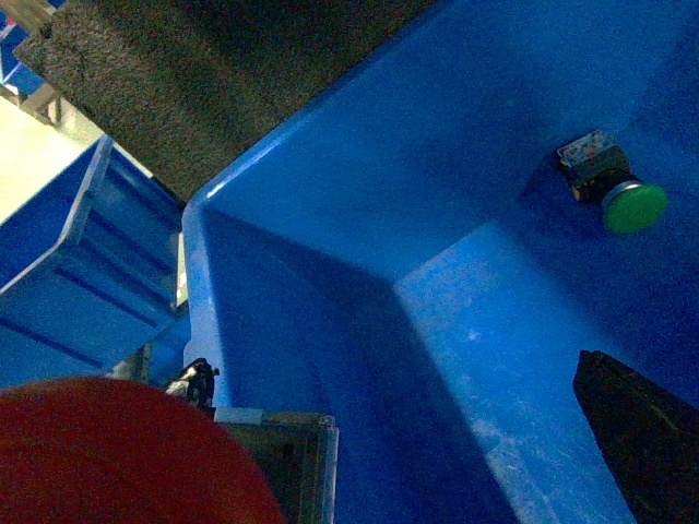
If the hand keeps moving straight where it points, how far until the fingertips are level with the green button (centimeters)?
17.6
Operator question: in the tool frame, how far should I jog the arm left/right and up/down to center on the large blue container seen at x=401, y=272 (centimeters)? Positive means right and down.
(2.7, 11.5)
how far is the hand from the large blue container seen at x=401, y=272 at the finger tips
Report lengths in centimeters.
26.2
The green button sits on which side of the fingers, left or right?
right
